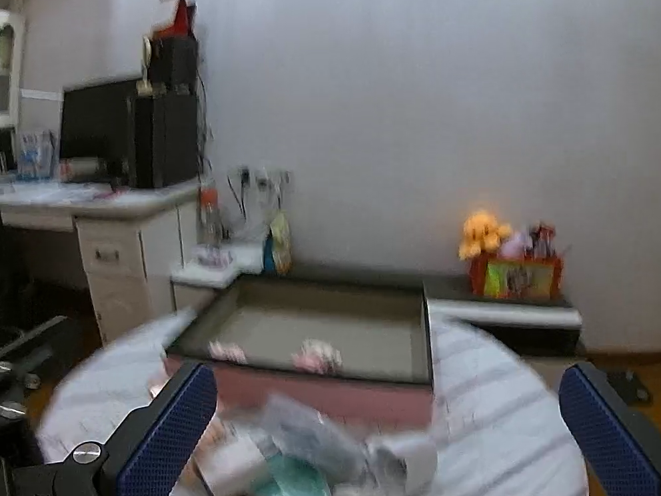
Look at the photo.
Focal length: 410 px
Any idea how wide the plush toy near (484, 236) is?
approximately 0.6ft
distance camera the plush toy near (484, 236)
approximately 4.6ft
